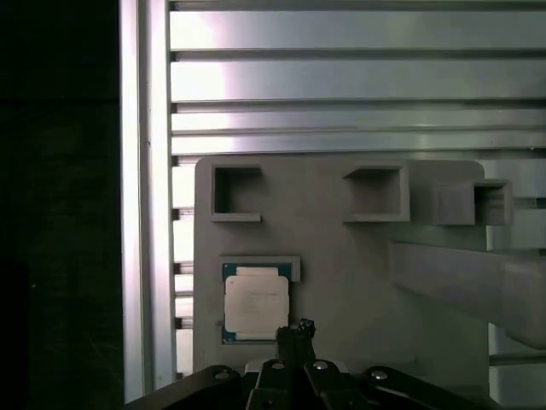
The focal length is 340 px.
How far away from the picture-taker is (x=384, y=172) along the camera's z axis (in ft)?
0.733

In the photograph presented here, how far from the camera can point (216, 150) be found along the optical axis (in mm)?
254

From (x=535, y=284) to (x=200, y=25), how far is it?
0.262m

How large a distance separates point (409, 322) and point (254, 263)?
123mm

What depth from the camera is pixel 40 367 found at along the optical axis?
41.39 inches

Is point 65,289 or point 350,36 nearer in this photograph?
point 350,36

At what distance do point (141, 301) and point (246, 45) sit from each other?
20.7 cm

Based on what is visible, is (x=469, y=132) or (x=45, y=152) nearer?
(x=469, y=132)

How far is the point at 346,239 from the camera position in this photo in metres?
0.248

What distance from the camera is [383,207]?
241 mm

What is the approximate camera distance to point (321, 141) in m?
0.256

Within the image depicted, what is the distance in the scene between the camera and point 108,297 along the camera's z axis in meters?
1.062

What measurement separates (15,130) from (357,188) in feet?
4.061

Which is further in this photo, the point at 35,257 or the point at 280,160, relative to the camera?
the point at 35,257

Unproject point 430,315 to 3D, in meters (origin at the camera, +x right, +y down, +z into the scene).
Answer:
(0.117, 0.078, 0.249)

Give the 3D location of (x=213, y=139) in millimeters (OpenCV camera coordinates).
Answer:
(-44, -53, 254)

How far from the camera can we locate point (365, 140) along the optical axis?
0.847 feet
